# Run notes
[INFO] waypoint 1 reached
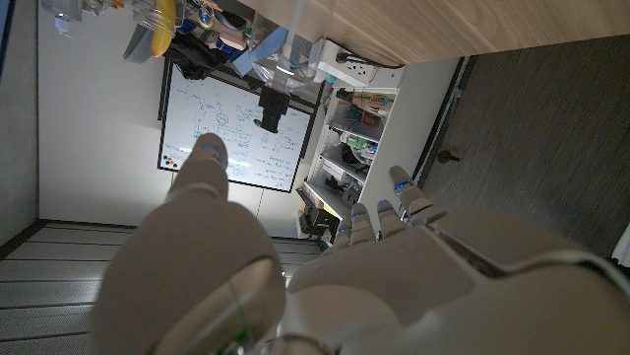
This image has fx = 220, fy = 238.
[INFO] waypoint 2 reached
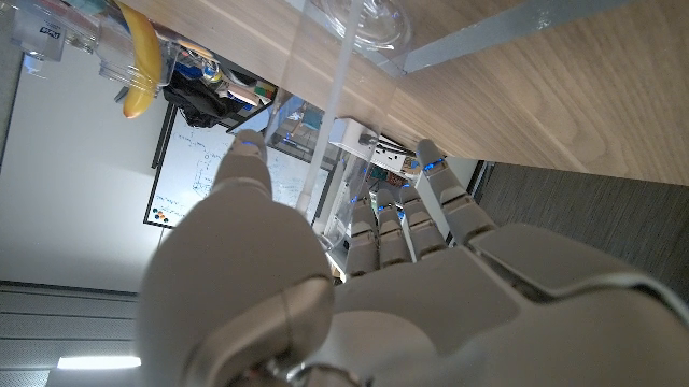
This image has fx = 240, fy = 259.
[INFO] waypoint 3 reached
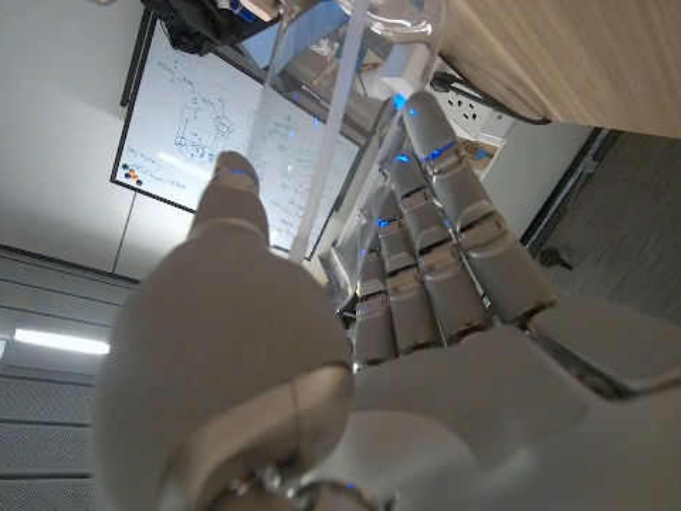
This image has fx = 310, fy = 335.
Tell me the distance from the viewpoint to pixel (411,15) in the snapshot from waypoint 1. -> approximately 0.30 metres
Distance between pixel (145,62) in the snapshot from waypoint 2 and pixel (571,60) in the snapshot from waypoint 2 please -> approximately 0.58 metres
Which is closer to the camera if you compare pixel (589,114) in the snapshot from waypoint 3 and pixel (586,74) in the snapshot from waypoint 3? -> pixel (586,74) in the snapshot from waypoint 3
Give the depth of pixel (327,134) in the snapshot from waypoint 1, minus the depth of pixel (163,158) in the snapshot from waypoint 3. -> 0.57 metres
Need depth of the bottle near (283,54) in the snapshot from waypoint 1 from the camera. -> approximately 0.21 metres
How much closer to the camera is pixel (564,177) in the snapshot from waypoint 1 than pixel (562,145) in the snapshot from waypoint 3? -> 0.39 metres
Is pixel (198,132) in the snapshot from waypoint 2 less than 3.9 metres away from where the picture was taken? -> yep
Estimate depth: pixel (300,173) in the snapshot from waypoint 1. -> approximately 2.52 metres
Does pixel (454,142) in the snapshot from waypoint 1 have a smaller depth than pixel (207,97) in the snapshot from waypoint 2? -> nope
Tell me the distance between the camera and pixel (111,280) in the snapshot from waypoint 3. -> approximately 2.12 metres
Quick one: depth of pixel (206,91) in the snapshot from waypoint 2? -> approximately 1.24 metres
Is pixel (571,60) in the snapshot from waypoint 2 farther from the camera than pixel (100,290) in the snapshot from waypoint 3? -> nope
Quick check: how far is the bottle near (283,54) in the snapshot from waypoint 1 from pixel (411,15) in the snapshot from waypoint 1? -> approximately 0.21 metres
